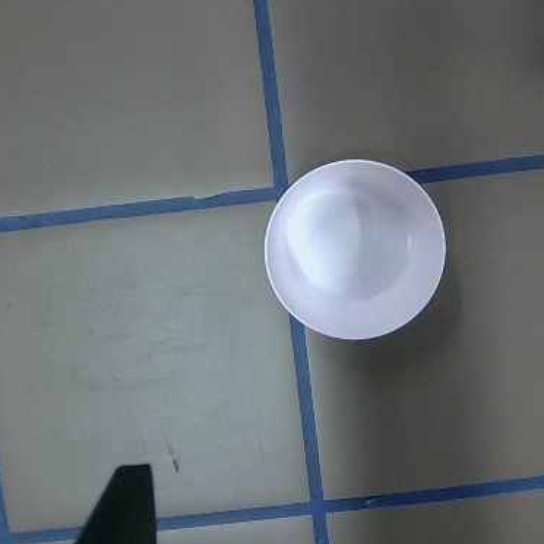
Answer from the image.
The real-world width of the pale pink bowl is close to 0.121 metres.
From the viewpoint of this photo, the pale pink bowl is 0.489 metres away.
